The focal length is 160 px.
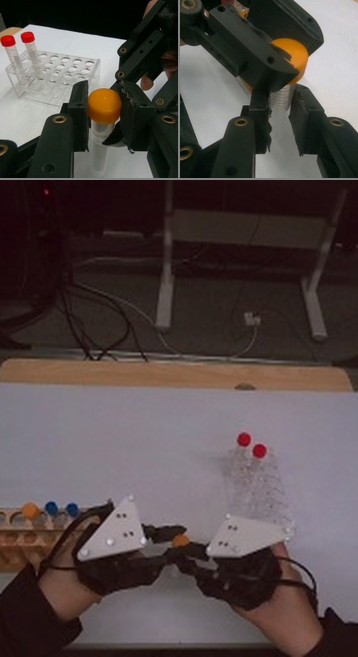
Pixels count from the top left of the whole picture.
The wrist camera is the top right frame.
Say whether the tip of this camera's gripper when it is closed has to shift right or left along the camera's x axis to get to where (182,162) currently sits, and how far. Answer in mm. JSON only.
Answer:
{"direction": "left", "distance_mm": 34}

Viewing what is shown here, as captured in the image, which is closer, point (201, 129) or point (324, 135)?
point (324, 135)

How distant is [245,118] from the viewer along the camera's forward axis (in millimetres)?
72

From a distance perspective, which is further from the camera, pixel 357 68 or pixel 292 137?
pixel 357 68

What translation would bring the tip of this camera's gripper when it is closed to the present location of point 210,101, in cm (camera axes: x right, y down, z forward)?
(-9.8, 1.4, 14.1)

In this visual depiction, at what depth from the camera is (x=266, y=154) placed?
209mm

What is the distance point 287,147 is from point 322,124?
0.503 ft

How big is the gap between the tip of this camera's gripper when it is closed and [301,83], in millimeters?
176

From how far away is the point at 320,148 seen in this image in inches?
3.05

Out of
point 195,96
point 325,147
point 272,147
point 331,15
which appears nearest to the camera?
point 325,147

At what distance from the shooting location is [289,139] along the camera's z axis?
221 mm

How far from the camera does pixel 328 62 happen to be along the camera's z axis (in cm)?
31.1

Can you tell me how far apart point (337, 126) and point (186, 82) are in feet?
0.884

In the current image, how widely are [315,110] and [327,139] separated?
0.014m

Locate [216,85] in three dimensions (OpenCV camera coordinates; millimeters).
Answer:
(-90, -6, 273)

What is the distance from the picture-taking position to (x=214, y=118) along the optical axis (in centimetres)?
23.7

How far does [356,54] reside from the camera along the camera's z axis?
0.326 meters

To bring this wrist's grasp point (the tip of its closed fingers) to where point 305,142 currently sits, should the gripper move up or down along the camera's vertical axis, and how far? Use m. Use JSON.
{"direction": "down", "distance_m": 0.020}

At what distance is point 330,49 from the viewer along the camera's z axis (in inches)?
13.17

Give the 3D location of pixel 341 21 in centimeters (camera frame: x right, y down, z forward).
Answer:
(17.6, -16.5, 39.6)

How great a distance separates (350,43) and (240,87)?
250 millimetres

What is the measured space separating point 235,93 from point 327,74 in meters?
0.167

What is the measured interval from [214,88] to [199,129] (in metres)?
0.073

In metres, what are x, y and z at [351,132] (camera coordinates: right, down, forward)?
(0.033, 0.018, 0.066)

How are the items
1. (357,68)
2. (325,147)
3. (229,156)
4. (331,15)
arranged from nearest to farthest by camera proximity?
1. (229,156)
2. (325,147)
3. (357,68)
4. (331,15)

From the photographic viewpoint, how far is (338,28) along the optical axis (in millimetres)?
378

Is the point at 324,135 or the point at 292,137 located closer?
the point at 324,135
